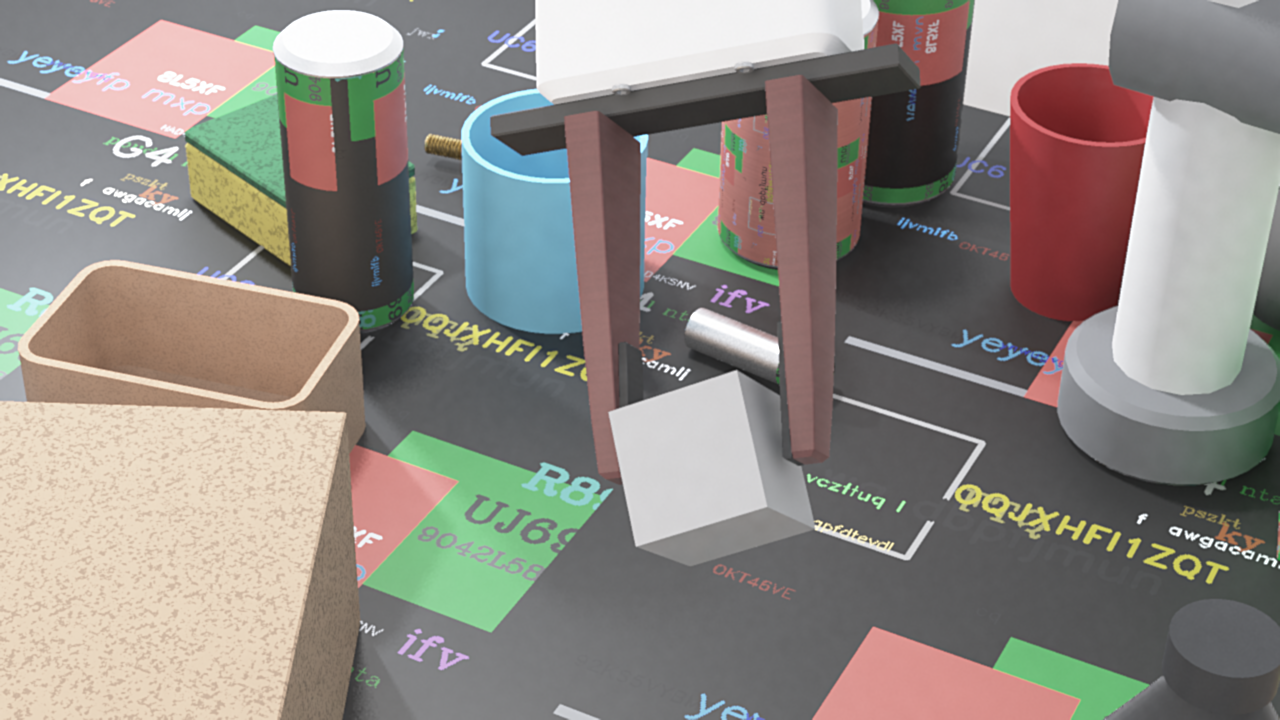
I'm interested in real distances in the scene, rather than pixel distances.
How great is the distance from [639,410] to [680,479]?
0.021 meters

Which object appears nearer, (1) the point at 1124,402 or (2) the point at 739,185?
(1) the point at 1124,402

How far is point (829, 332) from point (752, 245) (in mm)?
481

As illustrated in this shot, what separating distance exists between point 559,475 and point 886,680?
16.9 cm

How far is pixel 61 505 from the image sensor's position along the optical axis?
0.773 metres

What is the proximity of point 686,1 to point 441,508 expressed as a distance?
14.70 inches

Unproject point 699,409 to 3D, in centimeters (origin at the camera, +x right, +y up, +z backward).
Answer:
(1.5, -1.2, -57.4)

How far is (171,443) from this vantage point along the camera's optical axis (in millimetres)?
801

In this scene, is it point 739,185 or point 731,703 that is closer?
point 731,703

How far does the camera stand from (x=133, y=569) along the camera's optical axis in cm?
74.8

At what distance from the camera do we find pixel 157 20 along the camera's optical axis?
4.131ft

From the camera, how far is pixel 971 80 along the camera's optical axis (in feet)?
4.462

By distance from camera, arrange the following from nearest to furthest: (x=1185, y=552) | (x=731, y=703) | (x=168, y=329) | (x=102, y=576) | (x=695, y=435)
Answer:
(x=695, y=435), (x=102, y=576), (x=731, y=703), (x=1185, y=552), (x=168, y=329)

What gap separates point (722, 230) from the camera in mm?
1082

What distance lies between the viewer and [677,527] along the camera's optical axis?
0.569 m

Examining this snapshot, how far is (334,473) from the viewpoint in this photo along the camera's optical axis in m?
0.794

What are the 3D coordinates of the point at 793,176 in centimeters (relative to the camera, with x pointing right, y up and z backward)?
(3.8, 4.6, -58.3)

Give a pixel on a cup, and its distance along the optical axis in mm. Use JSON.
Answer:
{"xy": [1073, 187], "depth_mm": 997}
